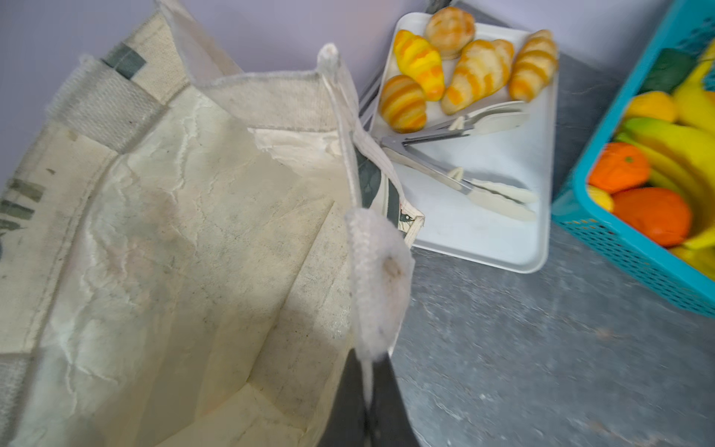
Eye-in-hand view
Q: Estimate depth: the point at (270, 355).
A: In camera coordinates, the point at (270, 355) has a depth of 27.7 cm.
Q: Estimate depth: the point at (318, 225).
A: In camera coordinates, the point at (318, 225) has a depth of 28.2 cm.
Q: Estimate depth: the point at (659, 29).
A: In camera coordinates, the point at (659, 29) has a depth of 30.8 cm.
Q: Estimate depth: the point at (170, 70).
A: In camera coordinates, the point at (170, 70) has a depth of 16.0 cm.
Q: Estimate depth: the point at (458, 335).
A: In camera coordinates, the point at (458, 335) has a depth of 32.4 cm.
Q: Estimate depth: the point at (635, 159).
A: In camera coordinates, the point at (635, 159) has a depth of 31.4 cm.
